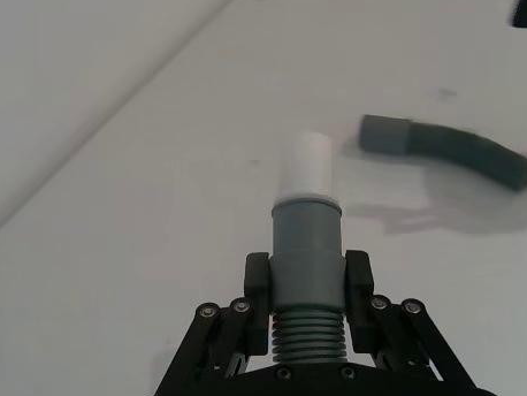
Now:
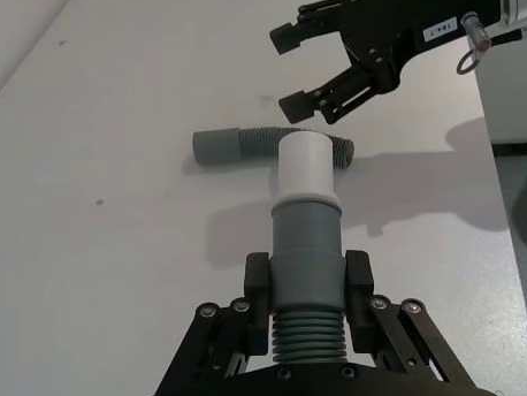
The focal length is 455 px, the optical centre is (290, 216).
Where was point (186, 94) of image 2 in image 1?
[364, 73]
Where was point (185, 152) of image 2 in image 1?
[349, 133]
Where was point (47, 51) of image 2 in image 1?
[243, 8]
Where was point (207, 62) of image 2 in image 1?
[393, 42]
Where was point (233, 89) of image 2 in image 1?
[413, 75]
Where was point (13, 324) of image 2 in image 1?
[159, 261]
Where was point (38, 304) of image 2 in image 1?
[183, 249]
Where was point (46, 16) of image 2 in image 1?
out of view
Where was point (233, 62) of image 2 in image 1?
[420, 46]
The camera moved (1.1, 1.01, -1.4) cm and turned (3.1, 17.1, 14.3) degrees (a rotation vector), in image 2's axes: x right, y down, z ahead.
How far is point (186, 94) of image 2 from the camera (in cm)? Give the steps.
Match in image 1: (364, 73)
Lens distortion: small
Without the rotation = (364, 73) rotated by (-3.1, -17.1, -14.3) degrees = (194, 102)
Disparity in x = 194 - 186 = 8 px, too small to triangulate
Depth ≈ 43.3 cm
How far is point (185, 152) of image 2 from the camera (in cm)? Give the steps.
Match in image 1: (349, 133)
Lens distortion: small
Without the rotation = (349, 133) rotated by (-3.1, -17.1, -14.3) degrees = (194, 162)
Disparity in y = 162 - 152 = 10 px
Pixels from centre = 162 - 216 = -54 px
Depth = (focal length · move down - pixels from centre · move ahead) / disparity = (455 · 1.01 - (-54) · (-1.4)) / 10 = (459.55 - 75.6) / 10 = 383.95 / 10 = 38.4 cm
